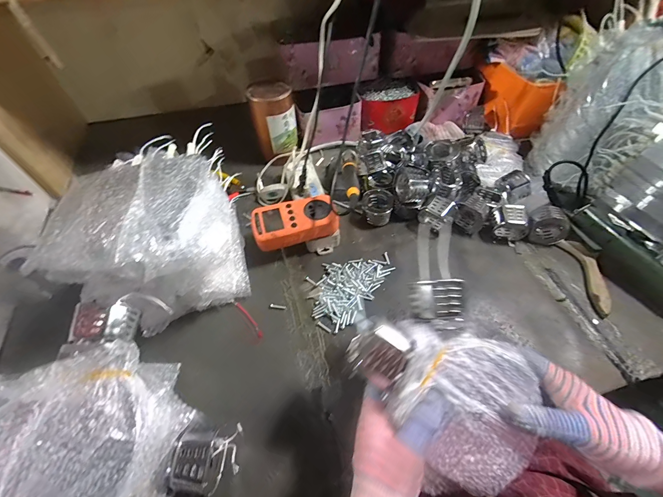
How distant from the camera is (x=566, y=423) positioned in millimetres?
256

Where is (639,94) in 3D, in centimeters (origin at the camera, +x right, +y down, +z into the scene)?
(47.7, -23.9, 47.2)

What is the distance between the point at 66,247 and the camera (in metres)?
0.29

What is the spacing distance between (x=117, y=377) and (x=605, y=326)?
61.0 cm

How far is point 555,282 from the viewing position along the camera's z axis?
46.9cm

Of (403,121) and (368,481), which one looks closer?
(368,481)

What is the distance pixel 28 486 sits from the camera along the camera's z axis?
0.800 feet

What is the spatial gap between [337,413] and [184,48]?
77.1 centimetres

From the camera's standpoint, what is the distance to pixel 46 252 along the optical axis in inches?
11.32

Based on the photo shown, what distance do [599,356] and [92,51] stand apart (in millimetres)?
1035

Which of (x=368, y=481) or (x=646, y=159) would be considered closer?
(x=368, y=481)

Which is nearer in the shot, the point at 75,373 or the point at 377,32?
the point at 75,373

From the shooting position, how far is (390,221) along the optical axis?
0.54 m

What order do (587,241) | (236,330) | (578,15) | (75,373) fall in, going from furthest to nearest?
(578,15)
(587,241)
(236,330)
(75,373)

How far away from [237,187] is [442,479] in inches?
20.76

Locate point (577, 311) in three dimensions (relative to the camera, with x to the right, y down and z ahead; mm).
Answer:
(357, 92, 441)

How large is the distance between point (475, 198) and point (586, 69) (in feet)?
1.01

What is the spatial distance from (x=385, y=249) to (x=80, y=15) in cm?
72.3

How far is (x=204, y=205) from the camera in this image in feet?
1.12

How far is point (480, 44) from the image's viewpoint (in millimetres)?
638

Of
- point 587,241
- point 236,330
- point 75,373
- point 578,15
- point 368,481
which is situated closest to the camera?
point 368,481

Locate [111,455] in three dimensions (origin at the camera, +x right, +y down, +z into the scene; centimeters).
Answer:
(-18.7, 17.6, 25.7)

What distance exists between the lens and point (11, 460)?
0.818 feet
